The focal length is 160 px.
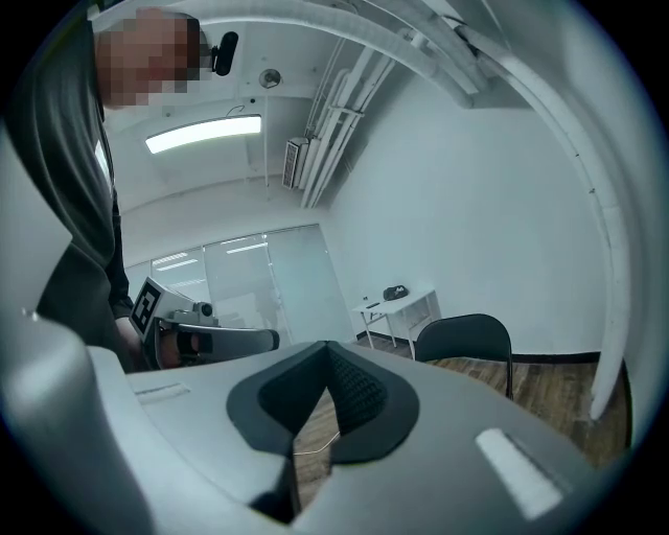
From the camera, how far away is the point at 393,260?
1942mm

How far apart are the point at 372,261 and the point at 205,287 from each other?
9.478 feet

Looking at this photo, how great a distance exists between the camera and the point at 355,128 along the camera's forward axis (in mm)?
1877

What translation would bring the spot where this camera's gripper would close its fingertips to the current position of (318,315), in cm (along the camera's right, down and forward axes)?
(-24.7, 91.4, 276.7)

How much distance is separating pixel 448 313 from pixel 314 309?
2177 mm

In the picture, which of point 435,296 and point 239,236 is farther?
point 239,236

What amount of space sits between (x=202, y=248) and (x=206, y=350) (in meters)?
3.246

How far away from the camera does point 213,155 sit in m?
1.950

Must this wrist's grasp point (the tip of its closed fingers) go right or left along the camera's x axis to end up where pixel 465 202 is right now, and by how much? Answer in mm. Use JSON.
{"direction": "right", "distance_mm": 1095}

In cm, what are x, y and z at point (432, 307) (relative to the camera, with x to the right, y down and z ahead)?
(108.7, 47.8, 150.7)

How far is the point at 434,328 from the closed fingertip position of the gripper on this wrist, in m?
0.839

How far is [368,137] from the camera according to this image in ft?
5.708

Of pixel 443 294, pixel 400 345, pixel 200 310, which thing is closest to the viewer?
pixel 200 310

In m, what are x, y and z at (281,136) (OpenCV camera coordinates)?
(-0.820, -2.090, 2.108)

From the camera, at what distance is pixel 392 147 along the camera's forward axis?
147.9cm

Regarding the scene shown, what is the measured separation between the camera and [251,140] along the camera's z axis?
2.013 m

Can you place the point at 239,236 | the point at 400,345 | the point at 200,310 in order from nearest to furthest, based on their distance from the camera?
the point at 200,310
the point at 400,345
the point at 239,236

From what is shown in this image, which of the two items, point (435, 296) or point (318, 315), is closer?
point (435, 296)

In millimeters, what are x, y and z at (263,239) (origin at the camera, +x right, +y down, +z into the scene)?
(-1273, -448, 2809)

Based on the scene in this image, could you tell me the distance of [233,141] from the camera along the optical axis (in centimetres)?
189.0

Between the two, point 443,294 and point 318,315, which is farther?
point 318,315

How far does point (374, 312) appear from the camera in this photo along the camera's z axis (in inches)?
62.31

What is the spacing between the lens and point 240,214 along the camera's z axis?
2.722 metres

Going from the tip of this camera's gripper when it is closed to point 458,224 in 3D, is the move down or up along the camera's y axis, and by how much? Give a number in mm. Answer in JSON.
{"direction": "up", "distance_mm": 391}

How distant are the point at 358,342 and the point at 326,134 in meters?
3.456

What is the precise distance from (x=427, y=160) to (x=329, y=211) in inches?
89.08

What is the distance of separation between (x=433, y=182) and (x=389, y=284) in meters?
1.374
